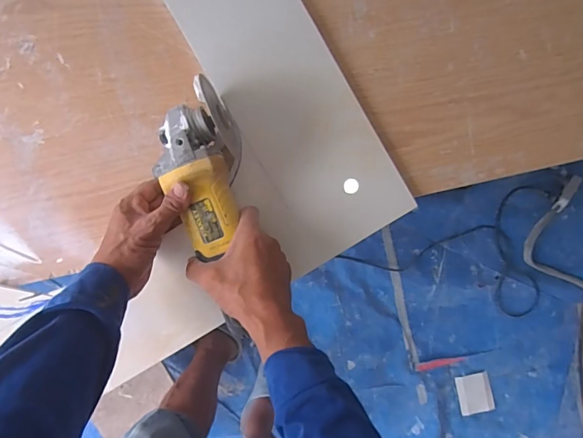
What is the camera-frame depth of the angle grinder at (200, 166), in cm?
48.7
